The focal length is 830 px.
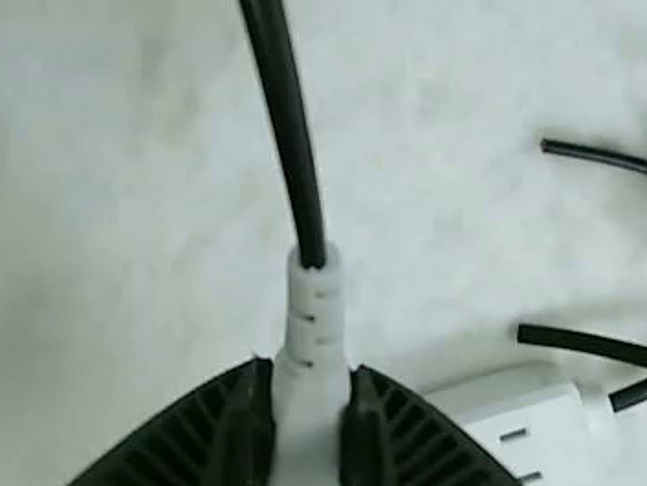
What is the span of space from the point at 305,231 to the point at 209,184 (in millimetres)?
99

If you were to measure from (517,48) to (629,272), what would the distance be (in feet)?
0.201

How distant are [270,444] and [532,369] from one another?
105mm

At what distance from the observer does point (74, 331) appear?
0.217 m

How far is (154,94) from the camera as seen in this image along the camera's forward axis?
0.203 meters

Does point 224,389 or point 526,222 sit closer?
point 224,389

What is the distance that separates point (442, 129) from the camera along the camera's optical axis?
0.200 m

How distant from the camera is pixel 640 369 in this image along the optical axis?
211 mm

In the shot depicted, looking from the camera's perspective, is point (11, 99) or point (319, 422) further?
point (11, 99)

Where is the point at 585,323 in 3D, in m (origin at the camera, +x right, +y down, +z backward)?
(0.066, 0.020, -0.209)

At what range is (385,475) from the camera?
0.353 feet

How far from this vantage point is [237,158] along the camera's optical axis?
205mm

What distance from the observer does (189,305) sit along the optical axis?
214mm

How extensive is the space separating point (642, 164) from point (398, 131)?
0.057 m

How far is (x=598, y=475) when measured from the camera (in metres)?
0.219

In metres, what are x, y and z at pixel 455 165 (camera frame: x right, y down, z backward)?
(0.032, -0.019, -0.202)

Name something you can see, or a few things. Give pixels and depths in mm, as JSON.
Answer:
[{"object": "white socket", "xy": [523, 408], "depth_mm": 195}, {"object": "plug", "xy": [303, 428], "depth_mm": 124}]
